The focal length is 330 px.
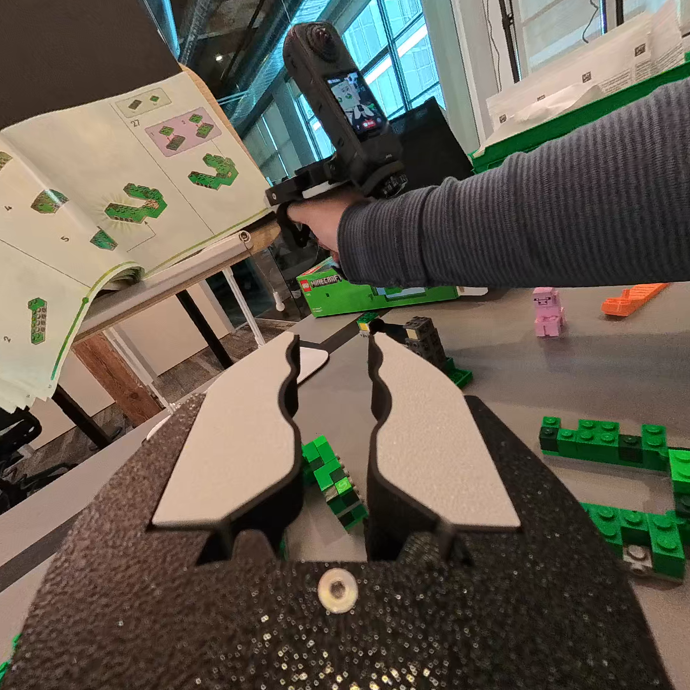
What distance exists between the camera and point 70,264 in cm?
25.5

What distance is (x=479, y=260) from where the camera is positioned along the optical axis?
0.741 feet

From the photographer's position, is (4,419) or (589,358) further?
(4,419)

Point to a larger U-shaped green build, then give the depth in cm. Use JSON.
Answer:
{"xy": [615, 453], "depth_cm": 15.8}

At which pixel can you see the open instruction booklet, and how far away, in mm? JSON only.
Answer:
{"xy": [89, 204], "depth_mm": 316}

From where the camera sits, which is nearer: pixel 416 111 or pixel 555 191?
pixel 555 191

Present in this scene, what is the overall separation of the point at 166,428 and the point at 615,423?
19.7cm

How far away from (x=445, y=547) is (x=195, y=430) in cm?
6.2

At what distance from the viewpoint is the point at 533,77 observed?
1.788 feet

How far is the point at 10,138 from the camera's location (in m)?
0.301

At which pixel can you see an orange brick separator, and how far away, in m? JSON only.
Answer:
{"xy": [632, 299], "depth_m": 0.260}

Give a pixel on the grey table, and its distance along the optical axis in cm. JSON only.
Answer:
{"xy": [580, 375], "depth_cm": 22.6}

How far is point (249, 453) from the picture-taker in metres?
0.074

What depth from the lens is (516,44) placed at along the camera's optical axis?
11.441 ft

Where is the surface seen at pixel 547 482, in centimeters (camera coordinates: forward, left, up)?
(7.0, -4.3, -3.0)

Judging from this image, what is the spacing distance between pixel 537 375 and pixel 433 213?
0.136m

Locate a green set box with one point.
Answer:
[367,292]

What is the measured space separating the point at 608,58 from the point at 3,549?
37.47 inches

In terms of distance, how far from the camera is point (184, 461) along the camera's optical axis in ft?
0.236

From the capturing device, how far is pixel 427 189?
0.240 m

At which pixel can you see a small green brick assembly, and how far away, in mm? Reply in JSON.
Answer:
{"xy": [333, 486], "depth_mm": 178}

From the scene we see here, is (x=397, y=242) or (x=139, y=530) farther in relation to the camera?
(x=397, y=242)

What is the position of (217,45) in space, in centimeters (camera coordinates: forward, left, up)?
(418.2, 155.6, 362.3)
